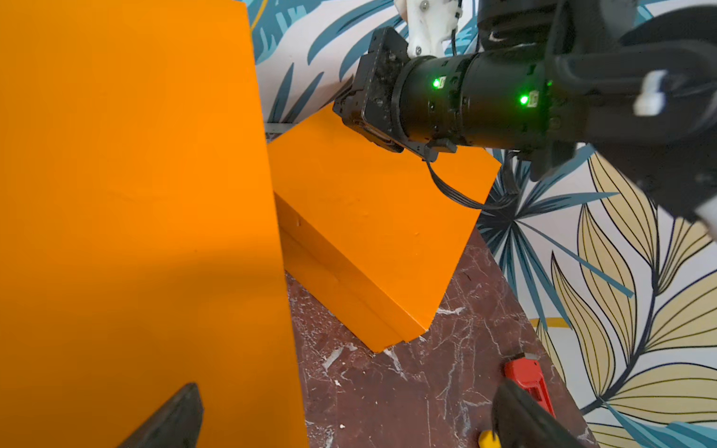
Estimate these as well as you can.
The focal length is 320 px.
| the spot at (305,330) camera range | 15.2 inches. |
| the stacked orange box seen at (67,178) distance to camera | 5.4 inches. |
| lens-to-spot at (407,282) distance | 13.3 inches. |
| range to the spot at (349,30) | 18.7 inches. |
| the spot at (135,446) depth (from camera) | 2.7 inches. |
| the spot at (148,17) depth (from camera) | 7.9 inches. |
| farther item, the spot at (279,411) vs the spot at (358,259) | The spot at (358,259). |
